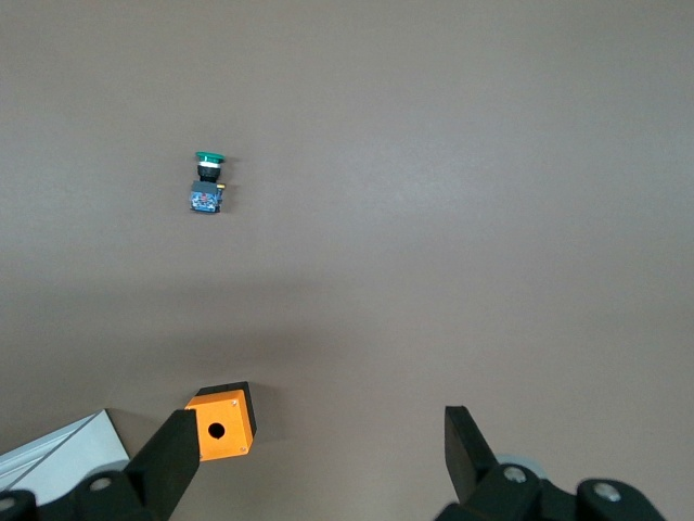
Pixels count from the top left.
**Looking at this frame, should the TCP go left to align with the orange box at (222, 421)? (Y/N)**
Y

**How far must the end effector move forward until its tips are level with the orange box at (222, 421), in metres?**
0.368 metres

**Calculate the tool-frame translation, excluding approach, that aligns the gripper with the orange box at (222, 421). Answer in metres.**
0.152 metres left and 0.193 metres down

